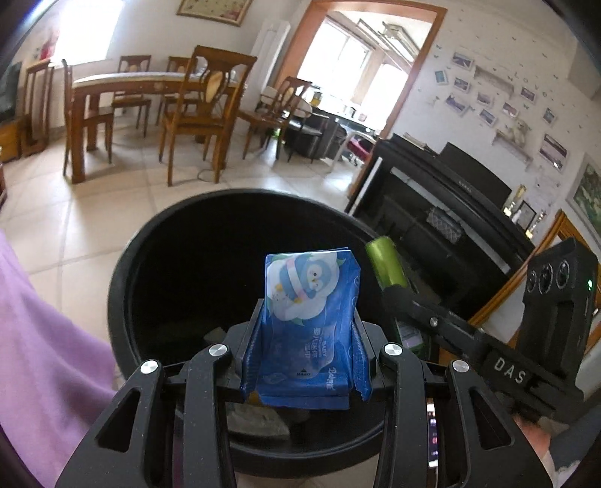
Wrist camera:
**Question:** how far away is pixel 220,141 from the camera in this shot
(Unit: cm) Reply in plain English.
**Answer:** Along the camera's viewing axis, pixel 220,141 is 148 cm out.

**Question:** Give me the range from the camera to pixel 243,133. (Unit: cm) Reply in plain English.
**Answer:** In camera coordinates, pixel 243,133 has a depth of 265 cm.

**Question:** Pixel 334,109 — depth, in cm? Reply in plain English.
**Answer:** Along the camera's viewing axis, pixel 334,109 is 306 cm out.

